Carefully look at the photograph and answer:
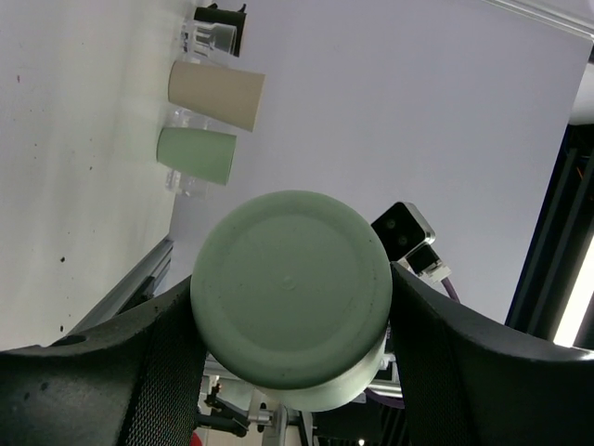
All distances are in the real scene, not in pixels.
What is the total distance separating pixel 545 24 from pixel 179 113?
88.5cm

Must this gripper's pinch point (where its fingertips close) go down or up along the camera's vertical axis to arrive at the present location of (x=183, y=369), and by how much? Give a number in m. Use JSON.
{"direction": "down", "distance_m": 0.025}

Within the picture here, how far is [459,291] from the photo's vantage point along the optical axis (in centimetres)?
98.4

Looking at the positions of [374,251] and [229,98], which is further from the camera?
[229,98]

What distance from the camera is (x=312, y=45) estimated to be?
810mm

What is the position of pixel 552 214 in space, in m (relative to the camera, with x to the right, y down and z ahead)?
(1.782, -0.073, 2.560)

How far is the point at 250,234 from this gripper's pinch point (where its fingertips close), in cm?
3.7

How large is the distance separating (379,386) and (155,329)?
1.032m

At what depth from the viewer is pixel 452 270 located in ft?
3.178

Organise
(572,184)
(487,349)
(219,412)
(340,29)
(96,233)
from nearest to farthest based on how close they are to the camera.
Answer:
(487,349), (96,233), (340,29), (219,412), (572,184)

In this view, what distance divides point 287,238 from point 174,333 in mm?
44

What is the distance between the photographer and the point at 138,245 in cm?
53.4

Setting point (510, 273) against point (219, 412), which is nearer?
point (510, 273)

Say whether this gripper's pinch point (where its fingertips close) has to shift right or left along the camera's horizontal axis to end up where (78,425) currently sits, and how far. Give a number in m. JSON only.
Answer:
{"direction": "left", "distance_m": 0.038}

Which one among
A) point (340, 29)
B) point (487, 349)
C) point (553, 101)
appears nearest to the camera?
point (487, 349)

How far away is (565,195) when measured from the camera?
8.431ft

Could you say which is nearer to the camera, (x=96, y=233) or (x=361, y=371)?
(x=361, y=371)

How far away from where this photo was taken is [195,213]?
0.847 metres

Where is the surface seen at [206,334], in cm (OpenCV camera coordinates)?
(-2.9, 3.3, 11.0)

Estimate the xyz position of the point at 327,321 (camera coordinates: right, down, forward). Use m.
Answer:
(0.008, 0.030, 0.111)

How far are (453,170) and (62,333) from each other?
2.854 feet

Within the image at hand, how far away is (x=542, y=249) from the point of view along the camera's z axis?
100.53 inches

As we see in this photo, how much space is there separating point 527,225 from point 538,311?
5.915ft

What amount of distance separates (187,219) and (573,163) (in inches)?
113.02

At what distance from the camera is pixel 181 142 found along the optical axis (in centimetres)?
51.9

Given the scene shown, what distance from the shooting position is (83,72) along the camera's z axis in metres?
0.260

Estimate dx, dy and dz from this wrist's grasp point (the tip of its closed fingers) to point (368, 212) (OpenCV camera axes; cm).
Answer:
(16.7, -4.9, 75.6)
